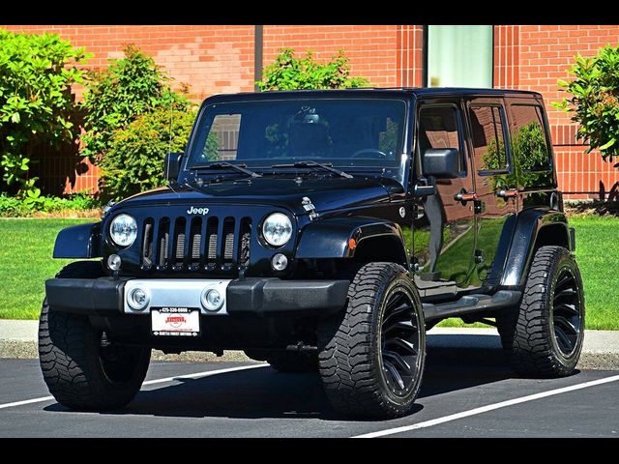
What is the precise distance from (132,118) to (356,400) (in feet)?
61.6

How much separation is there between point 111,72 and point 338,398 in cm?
1938

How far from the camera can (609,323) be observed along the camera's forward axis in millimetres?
12344

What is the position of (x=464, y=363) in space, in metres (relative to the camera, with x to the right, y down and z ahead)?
(1.23, 1.05, 11.41)

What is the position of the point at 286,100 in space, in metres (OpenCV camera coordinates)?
(-0.16, -0.90, 9.83)

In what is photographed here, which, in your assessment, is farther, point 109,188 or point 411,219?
point 109,188

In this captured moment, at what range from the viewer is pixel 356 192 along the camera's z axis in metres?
8.66

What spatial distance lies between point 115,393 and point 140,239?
1095mm

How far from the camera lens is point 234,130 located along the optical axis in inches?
391

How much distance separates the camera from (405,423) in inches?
321

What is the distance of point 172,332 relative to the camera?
812cm

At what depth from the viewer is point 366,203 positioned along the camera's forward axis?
340 inches

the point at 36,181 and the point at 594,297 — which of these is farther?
the point at 36,181

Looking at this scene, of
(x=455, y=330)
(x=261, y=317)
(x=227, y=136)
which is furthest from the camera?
(x=455, y=330)

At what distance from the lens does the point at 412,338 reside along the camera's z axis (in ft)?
28.2

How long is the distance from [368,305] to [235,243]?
843 mm

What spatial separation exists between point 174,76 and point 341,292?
20.3 meters

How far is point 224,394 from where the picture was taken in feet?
31.6

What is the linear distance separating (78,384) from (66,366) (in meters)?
0.14

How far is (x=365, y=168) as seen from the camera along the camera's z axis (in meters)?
9.21

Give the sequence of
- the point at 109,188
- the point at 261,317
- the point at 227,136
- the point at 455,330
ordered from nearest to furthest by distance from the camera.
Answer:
the point at 261,317, the point at 227,136, the point at 455,330, the point at 109,188

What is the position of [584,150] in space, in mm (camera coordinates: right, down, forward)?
(4601, -1366, 24000)

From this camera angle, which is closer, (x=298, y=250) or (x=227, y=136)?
(x=298, y=250)
